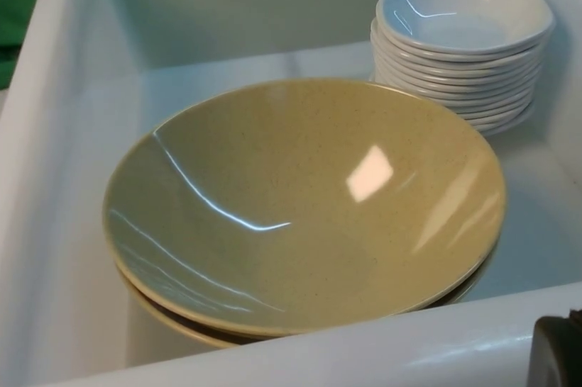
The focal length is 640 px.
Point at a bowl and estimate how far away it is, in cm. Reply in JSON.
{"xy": [305, 203], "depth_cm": 44.5}
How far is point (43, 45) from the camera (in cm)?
41.1
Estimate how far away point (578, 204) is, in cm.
47.5
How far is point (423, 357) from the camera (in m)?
0.222
